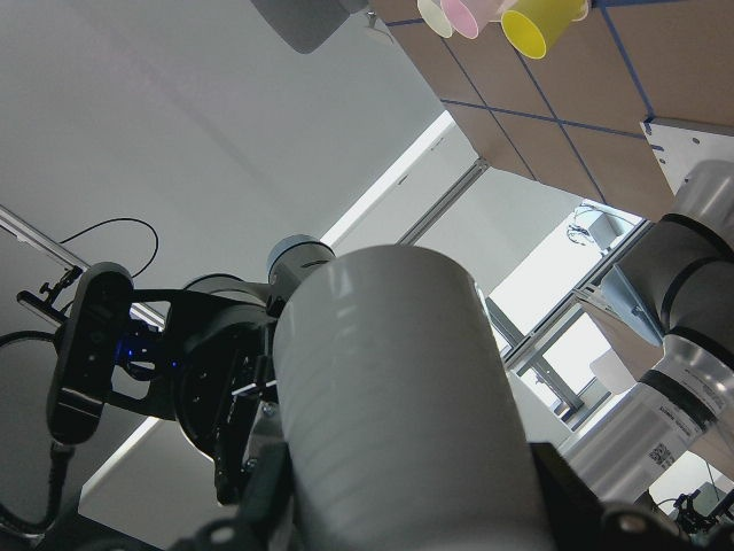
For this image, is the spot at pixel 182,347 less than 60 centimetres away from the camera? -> Yes
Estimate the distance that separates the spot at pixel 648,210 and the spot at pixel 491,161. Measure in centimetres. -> Approximately 54.7 centimetres
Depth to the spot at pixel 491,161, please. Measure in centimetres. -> Approximately 148.3 centimetres
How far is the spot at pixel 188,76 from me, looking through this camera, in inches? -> Approximately 87.7 inches
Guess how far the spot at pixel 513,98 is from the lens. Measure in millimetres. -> Approximately 1070 millimetres
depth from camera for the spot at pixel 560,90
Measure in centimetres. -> Approximately 91.0 centimetres
